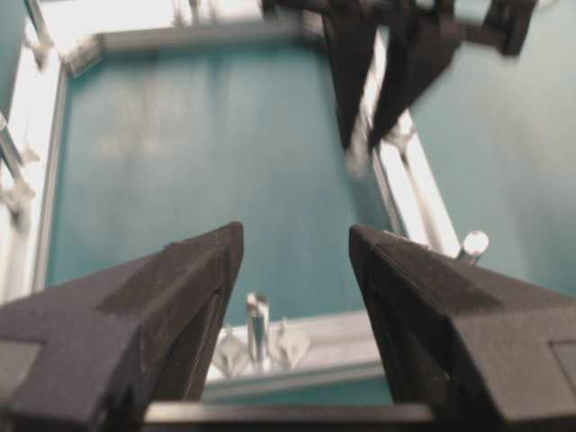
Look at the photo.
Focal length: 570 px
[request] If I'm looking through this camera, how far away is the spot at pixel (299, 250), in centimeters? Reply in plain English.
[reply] Looking through the camera, the spot at pixel (299, 250) is about 40 cm away.
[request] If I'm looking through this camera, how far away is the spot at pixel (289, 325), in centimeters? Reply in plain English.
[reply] Looking through the camera, the spot at pixel (289, 325) is about 33 cm away.
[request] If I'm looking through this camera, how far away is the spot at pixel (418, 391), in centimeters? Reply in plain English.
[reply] Looking through the camera, the spot at pixel (418, 391) is about 12 cm away.
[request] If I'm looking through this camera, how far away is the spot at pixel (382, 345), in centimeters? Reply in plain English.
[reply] Looking through the camera, the spot at pixel (382, 345) is about 13 cm away.
